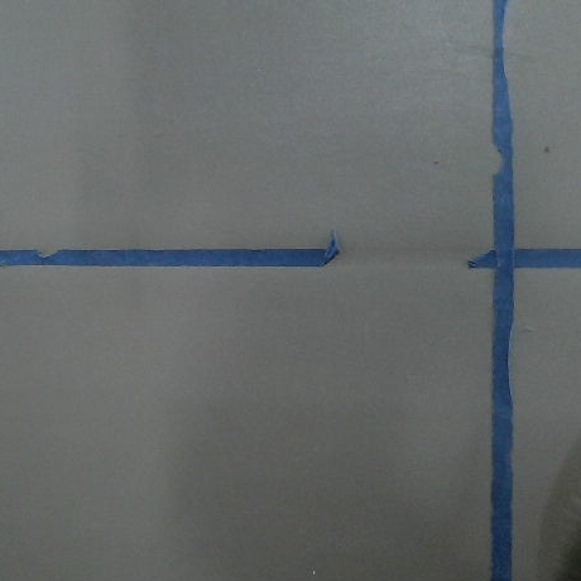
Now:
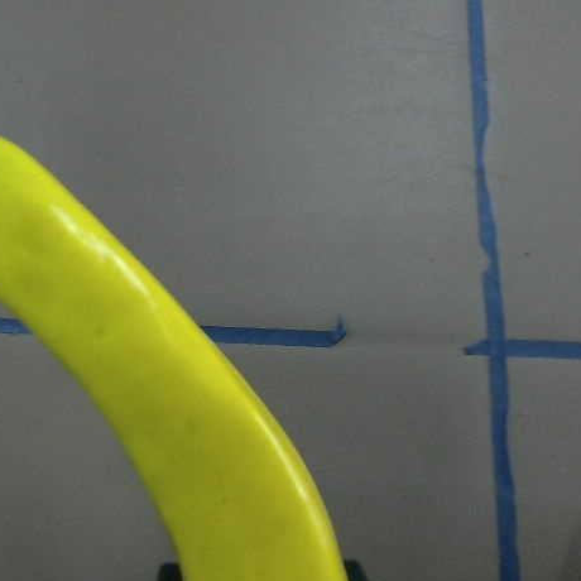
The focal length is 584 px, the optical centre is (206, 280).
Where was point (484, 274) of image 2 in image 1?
[495, 177]
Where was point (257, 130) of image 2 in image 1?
[239, 20]
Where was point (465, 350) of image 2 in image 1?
[469, 263]
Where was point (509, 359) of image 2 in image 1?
[517, 271]
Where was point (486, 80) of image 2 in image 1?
out of view
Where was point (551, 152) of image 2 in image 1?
out of view
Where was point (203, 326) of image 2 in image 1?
[190, 249]
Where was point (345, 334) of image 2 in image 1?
[338, 251]
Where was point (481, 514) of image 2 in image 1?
[478, 433]
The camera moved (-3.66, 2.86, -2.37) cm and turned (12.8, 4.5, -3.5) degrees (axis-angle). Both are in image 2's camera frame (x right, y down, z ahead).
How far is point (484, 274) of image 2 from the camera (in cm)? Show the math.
In image 1: (495, 177)
Lens distortion: small
Corrected for the turn = (495, 177) rotated by (-12.8, -4.5, 3.5) degrees = (439, 325)
Disparity in y = 325 - 274 = 51 px
Pixels from centre = 325 - 280 = 45 px
Depth = (focal length × move down - pixels from centre × move ahead) / disparity = (584 × 2.86 - 45 × (-2.37)) / 51 = (1670.24 - (-106.65)) / 51 = 1776.89 / 51 = 34.8 cm
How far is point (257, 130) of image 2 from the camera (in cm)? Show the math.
In image 1: (239, 20)
Lens distortion: small
Corrected for the turn = (239, 20) rotated by (-12.8, -4.5, 3.5) degrees = (203, 166)
Disparity in x = 203 - 257 = -54 px
Pixels from centre = 203 - 206 = -3 px
Depth = (focal length × move right - pixels from centre × move ahead) / disparity = (584 × (-3.66) - (-3) × (-2.37)) / (-54) = (-2137.44 - 7.11) / (-54) = -2144.55 / (-54) = 39.7 cm
